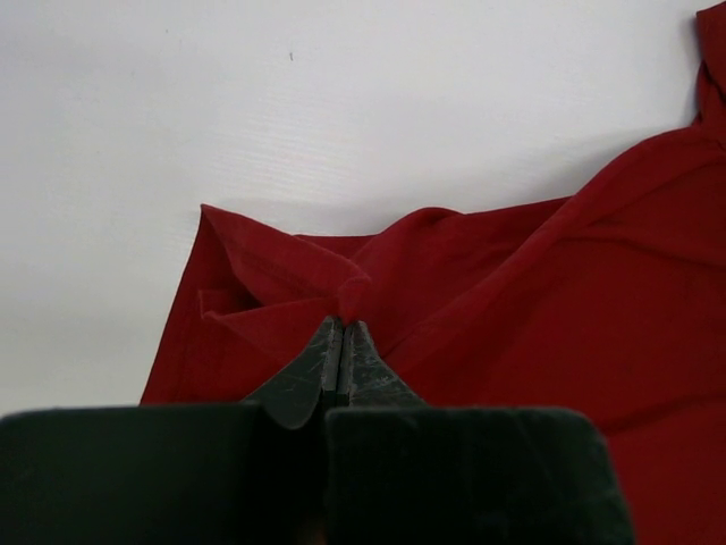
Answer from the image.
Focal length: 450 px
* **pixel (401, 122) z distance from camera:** 330 mm.
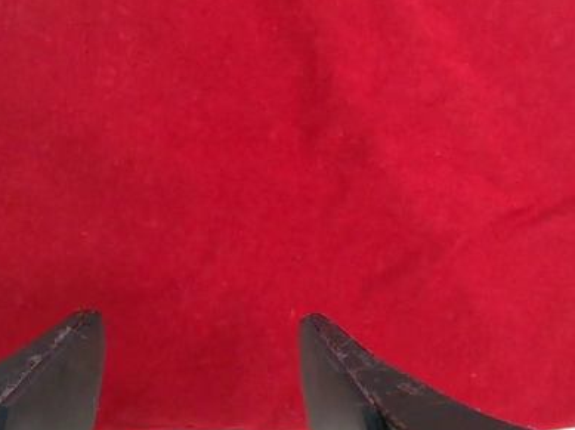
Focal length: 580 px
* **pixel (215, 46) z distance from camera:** 228 mm.
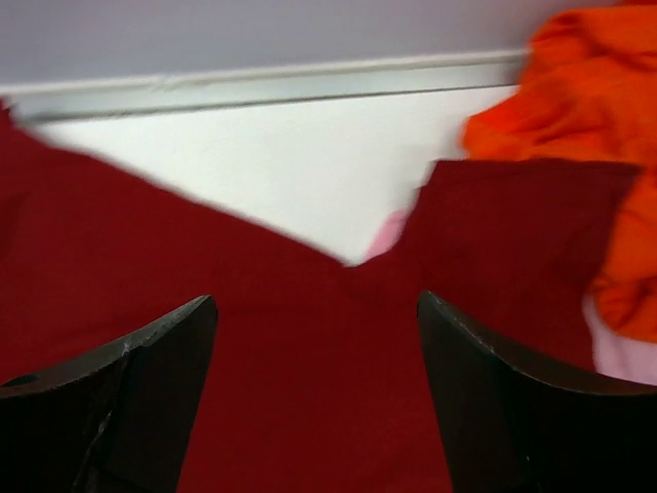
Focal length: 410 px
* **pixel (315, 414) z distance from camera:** 309 mm.
